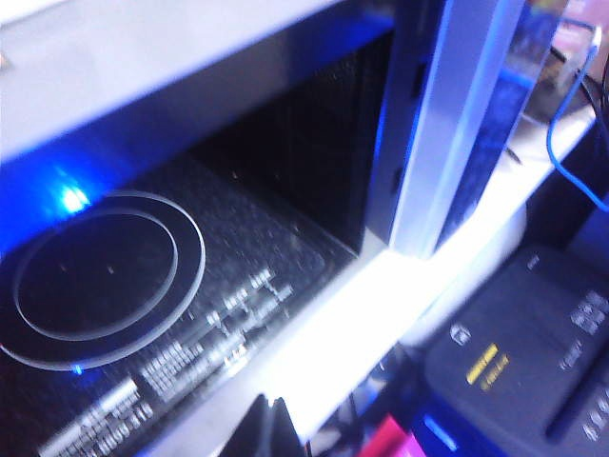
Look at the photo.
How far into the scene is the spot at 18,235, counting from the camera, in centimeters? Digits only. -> 11.2
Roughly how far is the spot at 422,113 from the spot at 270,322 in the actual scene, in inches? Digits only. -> 6.8
